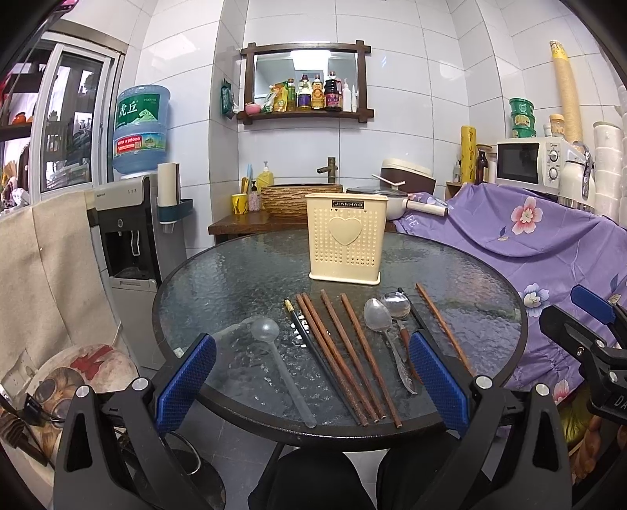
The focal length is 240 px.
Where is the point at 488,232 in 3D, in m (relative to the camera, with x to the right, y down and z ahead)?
(0.713, -0.127, 0.784)

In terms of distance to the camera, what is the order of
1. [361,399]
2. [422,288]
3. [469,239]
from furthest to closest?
[469,239] > [422,288] > [361,399]

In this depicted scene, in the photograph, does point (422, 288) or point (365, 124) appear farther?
point (365, 124)

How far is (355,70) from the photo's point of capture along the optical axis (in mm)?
1072

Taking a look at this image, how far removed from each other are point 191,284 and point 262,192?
2.269 feet

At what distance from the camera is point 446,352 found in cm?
24.8

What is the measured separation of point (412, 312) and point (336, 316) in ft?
0.389

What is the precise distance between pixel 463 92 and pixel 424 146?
1.850 feet

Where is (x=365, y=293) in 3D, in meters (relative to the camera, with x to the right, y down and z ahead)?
(0.088, 0.050, 0.398)

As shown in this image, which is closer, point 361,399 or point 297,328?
point 361,399

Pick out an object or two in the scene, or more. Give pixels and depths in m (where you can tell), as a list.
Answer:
- brown chopsticks (350,348): 0.260 m
- round glass counter (220,283)
- clear plastic spoon (282,365)

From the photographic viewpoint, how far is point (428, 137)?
1.204 m

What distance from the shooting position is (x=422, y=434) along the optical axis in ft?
0.509

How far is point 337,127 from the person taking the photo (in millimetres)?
1212

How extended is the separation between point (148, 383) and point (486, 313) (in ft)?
1.414

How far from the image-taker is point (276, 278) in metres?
0.459

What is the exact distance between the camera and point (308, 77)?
105.5cm

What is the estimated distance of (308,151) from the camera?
126.6cm
